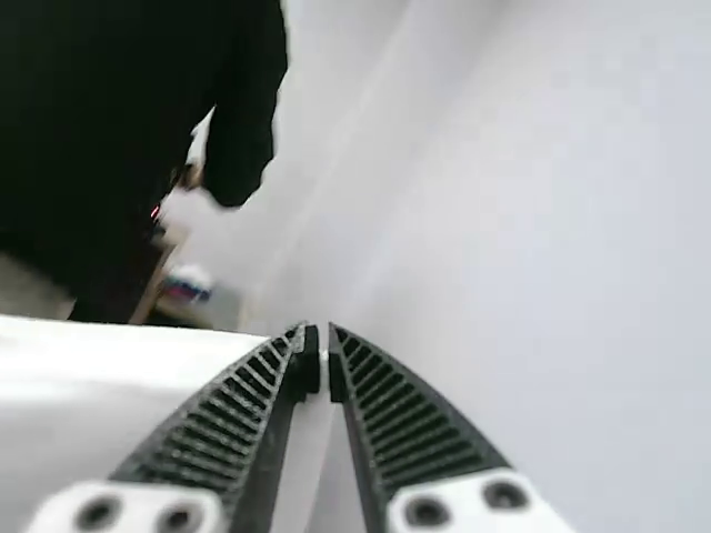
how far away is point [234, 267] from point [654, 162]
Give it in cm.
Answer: About 145.6 cm apart.
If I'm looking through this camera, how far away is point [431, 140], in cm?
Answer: The depth is 106.1 cm.
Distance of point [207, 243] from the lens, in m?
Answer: 1.785 m, roughly.
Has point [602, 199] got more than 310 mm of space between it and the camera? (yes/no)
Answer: yes
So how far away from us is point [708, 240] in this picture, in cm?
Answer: Roughly 46.1 cm.
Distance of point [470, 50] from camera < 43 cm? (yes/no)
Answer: no
